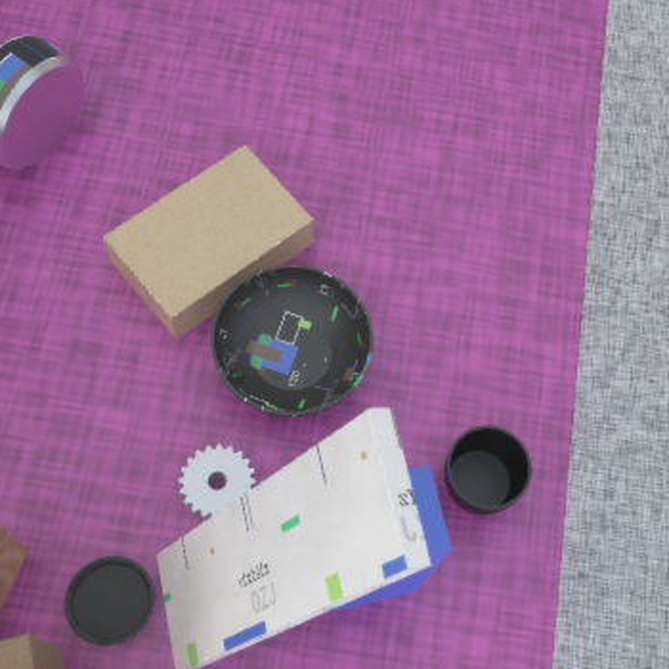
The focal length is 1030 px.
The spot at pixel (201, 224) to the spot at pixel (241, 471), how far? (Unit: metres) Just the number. 0.16
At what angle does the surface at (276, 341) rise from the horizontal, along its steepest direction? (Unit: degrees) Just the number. 0
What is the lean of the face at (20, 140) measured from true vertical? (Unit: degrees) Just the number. 0
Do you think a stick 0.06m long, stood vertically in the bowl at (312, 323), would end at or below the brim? no
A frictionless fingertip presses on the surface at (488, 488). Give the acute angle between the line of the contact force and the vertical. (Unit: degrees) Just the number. 0
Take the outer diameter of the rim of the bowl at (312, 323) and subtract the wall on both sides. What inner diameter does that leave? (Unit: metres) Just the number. 0.10
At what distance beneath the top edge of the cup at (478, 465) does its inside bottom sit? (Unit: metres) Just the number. 0.04
